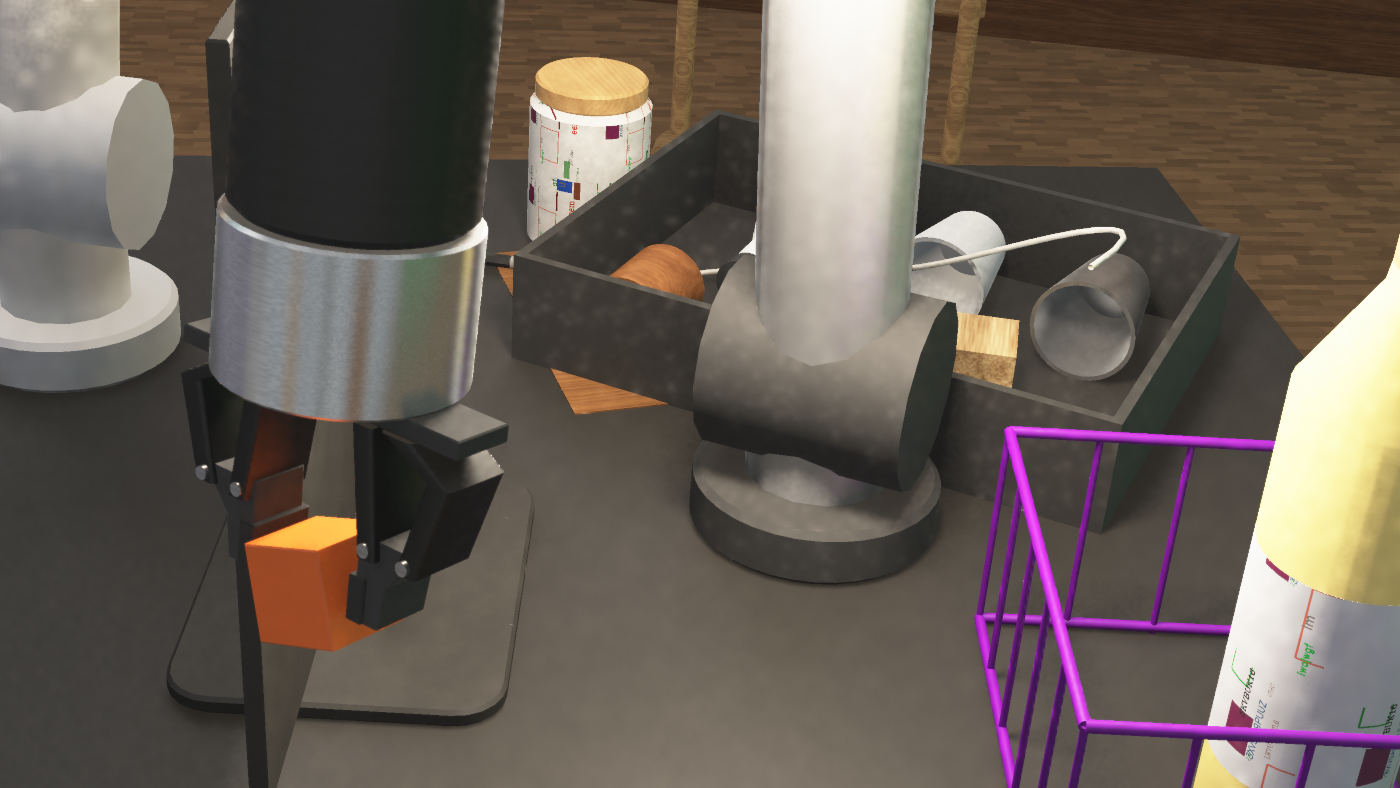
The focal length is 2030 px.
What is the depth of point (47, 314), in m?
1.257
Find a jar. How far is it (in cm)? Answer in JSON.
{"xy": [583, 134], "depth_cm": 140.7}
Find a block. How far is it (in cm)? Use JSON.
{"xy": [306, 584], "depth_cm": 60.0}
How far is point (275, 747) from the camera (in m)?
0.829
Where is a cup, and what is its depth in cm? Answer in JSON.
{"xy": [1091, 318], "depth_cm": 139.8}
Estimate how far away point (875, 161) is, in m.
1.012
